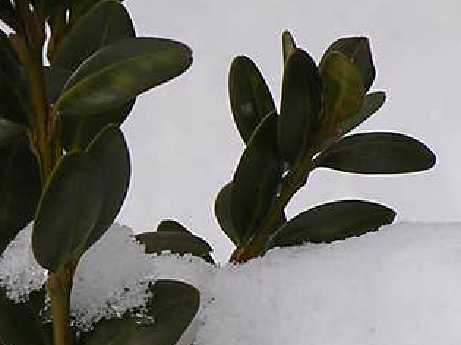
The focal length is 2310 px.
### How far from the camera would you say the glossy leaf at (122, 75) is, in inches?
11.2 in

